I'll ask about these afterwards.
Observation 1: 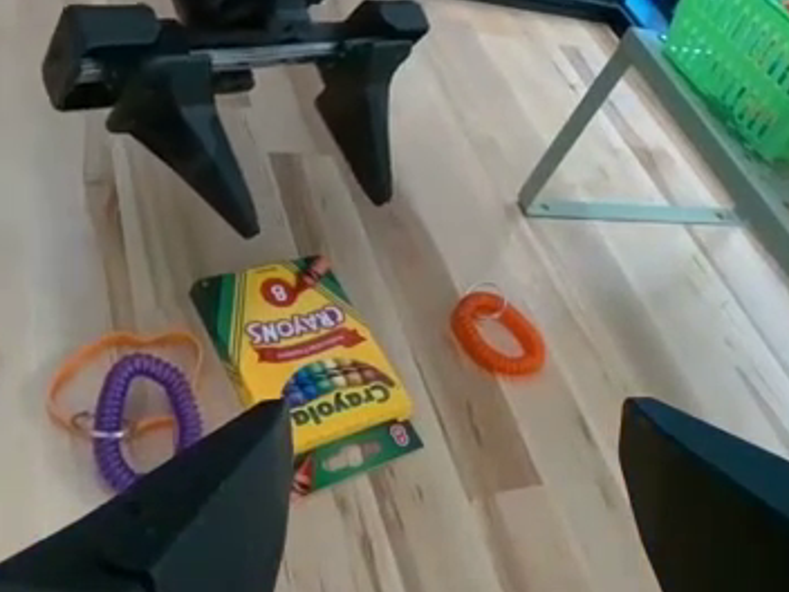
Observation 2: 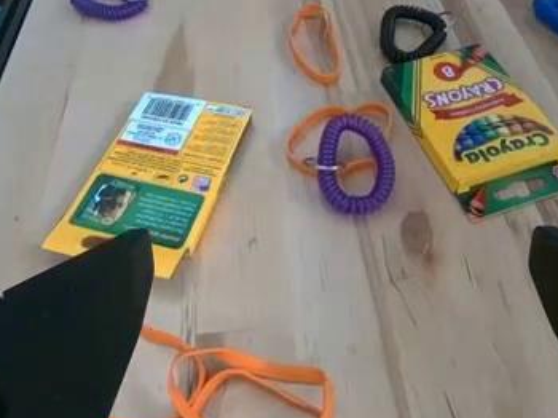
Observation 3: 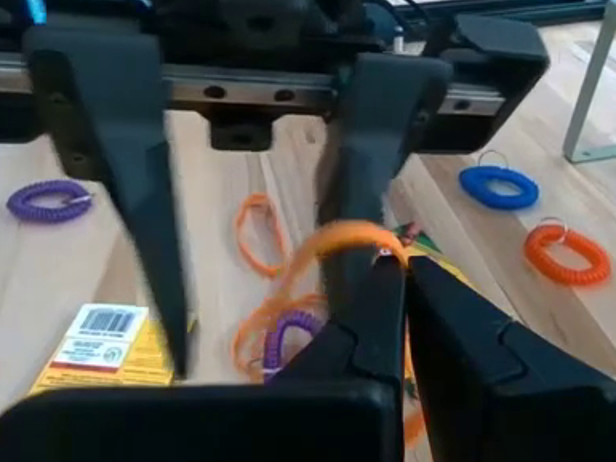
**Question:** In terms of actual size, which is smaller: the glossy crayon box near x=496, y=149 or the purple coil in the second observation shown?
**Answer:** purple coil

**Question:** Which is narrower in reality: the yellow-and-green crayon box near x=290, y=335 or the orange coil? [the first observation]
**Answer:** orange coil

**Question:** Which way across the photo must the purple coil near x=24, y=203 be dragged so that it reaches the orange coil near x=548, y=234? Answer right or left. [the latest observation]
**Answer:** right

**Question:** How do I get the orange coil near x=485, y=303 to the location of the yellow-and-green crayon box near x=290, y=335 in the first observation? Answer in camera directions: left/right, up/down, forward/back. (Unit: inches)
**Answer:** left 3.9; down 0.5; back 2.6

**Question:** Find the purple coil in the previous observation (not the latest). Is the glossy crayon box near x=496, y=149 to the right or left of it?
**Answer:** right

